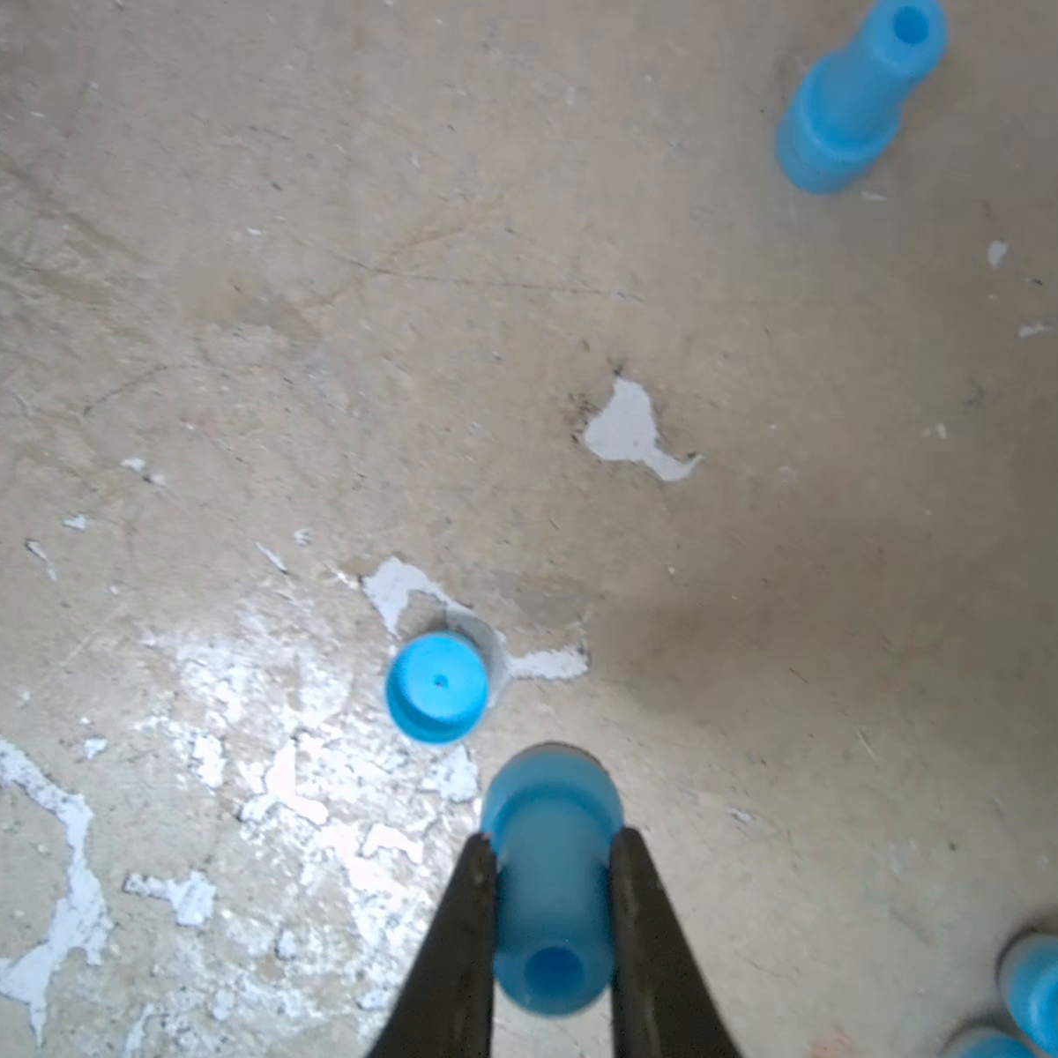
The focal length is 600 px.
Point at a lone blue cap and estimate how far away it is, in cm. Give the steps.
Location: (437, 689)
Endpoints: (385, 688), (490, 688)
Size in the image = 490 − 385 = 105 px
Real size ≈ 2.7 cm
Distance from the camera = focal length × real size / size in the image = 600 × 2.7 / 105 = 15.4 cm
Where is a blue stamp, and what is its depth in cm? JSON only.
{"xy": [551, 797], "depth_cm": 10.1}
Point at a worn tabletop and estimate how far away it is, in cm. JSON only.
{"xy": [983, 550], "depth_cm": 16.4}
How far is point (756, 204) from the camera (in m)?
0.159
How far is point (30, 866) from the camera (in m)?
0.153
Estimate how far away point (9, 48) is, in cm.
15.0
